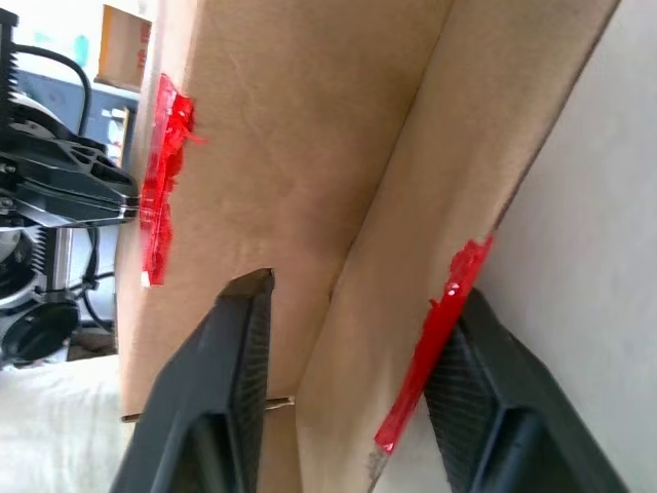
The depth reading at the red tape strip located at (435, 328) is 6.8 centimeters.
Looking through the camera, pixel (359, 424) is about 8.7 centimeters away.
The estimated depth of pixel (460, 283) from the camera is 6.6 centimeters.
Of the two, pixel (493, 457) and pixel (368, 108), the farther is pixel (368, 108).
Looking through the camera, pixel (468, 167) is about 6.6 centimeters away.
